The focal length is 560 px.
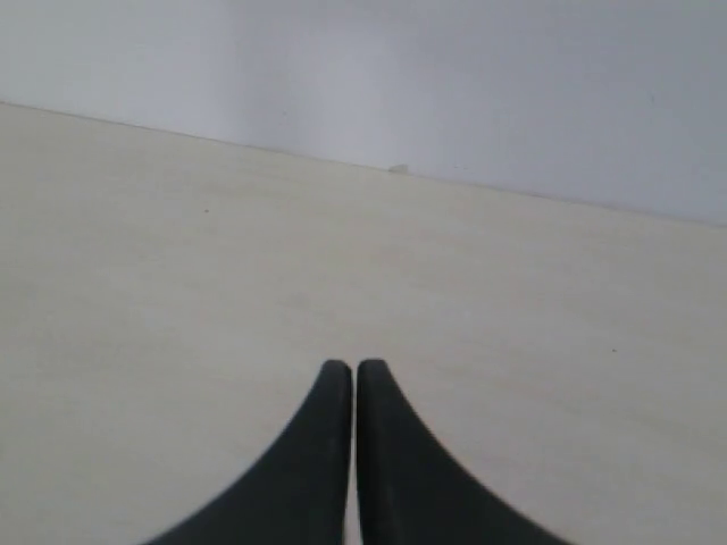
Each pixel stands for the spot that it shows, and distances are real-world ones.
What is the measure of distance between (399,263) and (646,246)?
20.2 centimetres

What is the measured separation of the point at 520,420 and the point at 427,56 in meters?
0.335

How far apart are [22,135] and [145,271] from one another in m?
0.400

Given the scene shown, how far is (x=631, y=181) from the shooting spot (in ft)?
1.618

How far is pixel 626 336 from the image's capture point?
0.367 meters

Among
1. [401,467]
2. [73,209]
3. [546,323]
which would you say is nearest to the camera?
[401,467]

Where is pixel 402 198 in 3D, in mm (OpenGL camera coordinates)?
(40, 51, -542)

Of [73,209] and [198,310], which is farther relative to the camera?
[73,209]

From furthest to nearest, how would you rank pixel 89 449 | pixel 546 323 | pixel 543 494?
pixel 546 323
pixel 89 449
pixel 543 494

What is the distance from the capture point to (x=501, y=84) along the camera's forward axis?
49.4 centimetres

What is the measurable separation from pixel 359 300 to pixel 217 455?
0.497 feet

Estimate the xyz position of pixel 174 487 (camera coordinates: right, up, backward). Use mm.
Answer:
(-94, -119, -283)

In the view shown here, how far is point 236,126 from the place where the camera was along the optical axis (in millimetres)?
649

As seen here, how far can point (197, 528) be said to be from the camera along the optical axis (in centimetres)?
6.1

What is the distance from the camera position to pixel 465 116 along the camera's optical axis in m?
0.524

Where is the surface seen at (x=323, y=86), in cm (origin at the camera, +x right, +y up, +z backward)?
(-3.9, 16.7, -57.1)

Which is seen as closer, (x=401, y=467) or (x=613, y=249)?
(x=401, y=467)

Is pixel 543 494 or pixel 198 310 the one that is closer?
pixel 543 494

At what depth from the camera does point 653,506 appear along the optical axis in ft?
0.873

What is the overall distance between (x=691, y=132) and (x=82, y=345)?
48.1 centimetres

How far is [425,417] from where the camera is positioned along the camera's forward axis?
1.036 ft

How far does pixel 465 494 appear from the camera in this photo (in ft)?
0.229

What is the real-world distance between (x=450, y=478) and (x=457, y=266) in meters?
0.373
